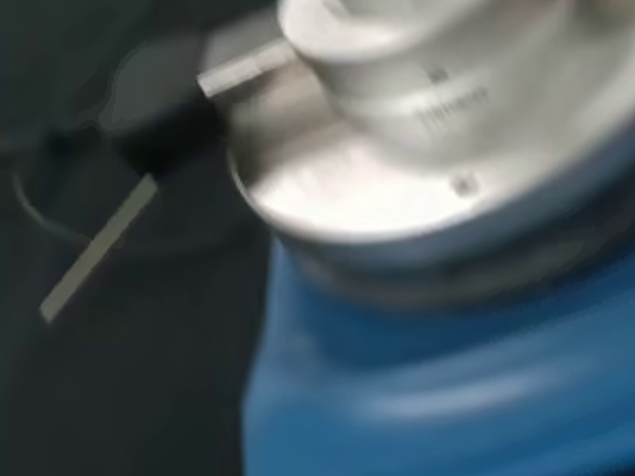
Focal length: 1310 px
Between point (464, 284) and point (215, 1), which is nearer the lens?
Point (464, 284)
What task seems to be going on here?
The camera seems to be moving close to a blue device with a metal top, but the exact task isn't clear.
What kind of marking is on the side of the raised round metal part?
Small, blurry dark markings
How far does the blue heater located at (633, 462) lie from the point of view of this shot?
Approximately 27.7 cm
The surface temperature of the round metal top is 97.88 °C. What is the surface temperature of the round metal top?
97.88 °C
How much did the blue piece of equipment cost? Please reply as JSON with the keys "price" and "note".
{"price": null, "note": "The photo does not show what it cost, so I can't tell."}
